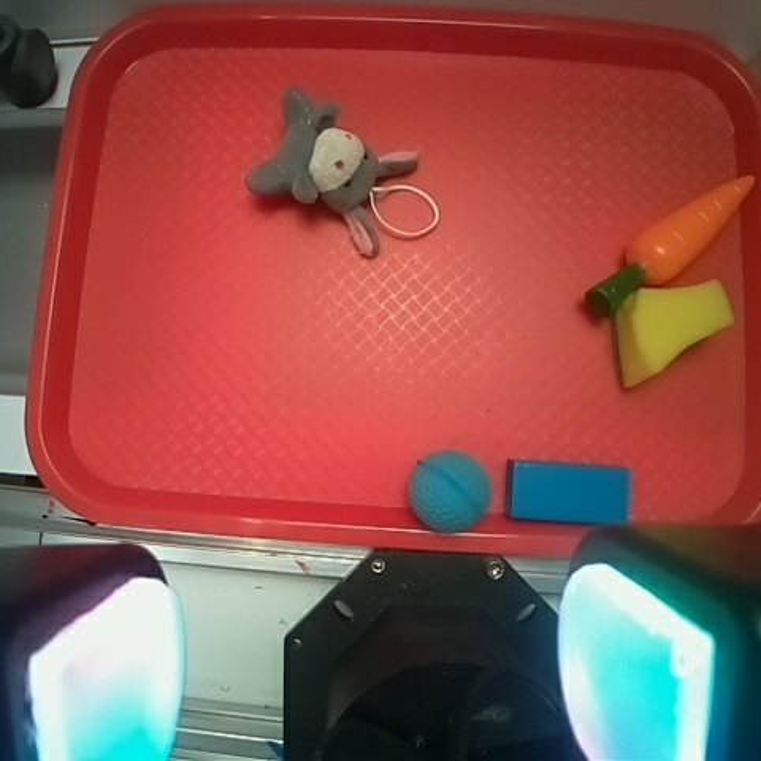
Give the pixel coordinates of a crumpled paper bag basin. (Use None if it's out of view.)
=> None
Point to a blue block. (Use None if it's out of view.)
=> (568, 490)
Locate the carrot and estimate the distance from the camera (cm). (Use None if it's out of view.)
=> (685, 233), 26.2 cm
